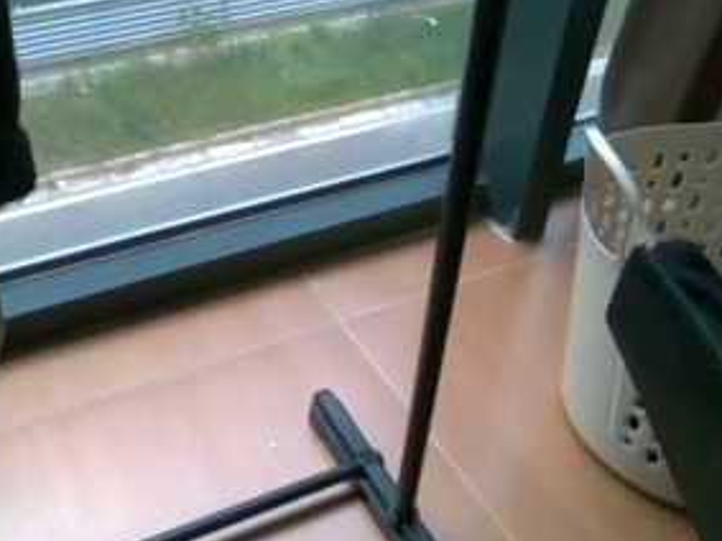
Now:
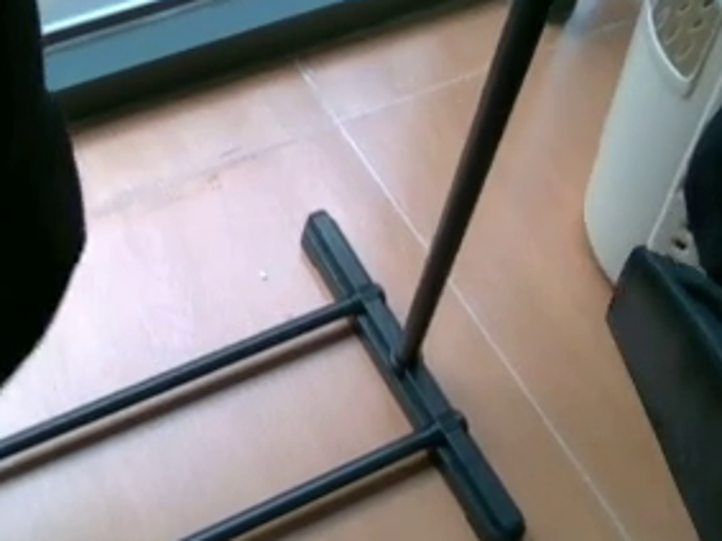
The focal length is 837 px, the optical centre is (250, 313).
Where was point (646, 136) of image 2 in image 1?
[595, 312]
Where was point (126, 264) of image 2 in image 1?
[152, 436]
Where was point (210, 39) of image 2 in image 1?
[230, 252]
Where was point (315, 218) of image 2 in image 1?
[320, 396]
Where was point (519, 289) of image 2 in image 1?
[506, 457]
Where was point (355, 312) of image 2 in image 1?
[357, 475]
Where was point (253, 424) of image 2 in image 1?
out of view
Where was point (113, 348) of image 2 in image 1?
[138, 506]
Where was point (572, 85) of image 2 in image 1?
[546, 289]
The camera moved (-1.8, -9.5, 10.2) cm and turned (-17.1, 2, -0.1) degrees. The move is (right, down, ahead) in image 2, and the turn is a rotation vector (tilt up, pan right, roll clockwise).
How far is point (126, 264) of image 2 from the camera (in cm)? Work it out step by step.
Same point in image 1: (152, 436)
Lens distortion: small
With the camera's turn undone = (152, 436) rotated by (17.1, -2, 0.1) degrees = (122, 184)
Shift in y = 184 - 264 = -80 px
Pixels from centre = 184 - 313 = -129 px
Depth = (focal length · move down - pixels from centre · move ahead) / shift = (837 · (-9.5) - (-129) · 10.2) / (-80) = (-7951.5 - (-1315.8)) / (-80) = -6635.7 / (-80) = 82.9 cm
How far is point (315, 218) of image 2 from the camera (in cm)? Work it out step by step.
Same point in image 1: (320, 396)
Lens distortion: small
With the camera's turn undone = (320, 396) rotated by (17.1, -2, 0.1) degrees = (291, 144)
Shift in y = 144 - 218 = -74 px
Pixels from centre = 144 - 313 = -169 px
Depth = (focal length · move down - pixels from centre · move ahead) / shift = (837 · (-9.5) - (-169) · 10.2) / (-74) = (-7951.5 - (-1723.8)) / (-74) = -6227.7 / (-74) = 84.2 cm
